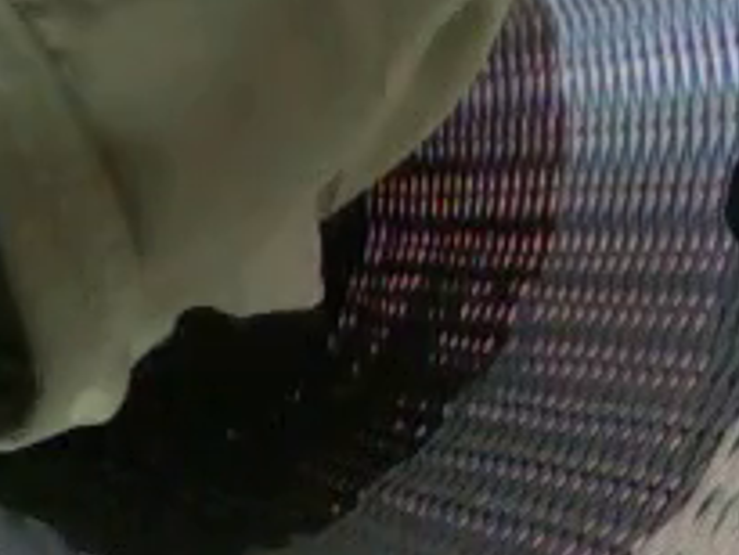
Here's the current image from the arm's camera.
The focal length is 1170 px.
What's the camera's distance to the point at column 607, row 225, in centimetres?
The point at column 607, row 225 sits about 61 cm away.
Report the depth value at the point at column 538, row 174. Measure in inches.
25 in.
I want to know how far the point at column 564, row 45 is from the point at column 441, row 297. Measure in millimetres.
Close to 151 mm.
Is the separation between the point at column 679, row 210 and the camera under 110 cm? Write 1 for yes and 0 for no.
1
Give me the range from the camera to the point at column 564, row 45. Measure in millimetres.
Roughly 624 mm from the viewpoint.
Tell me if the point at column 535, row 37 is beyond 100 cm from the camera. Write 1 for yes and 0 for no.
0
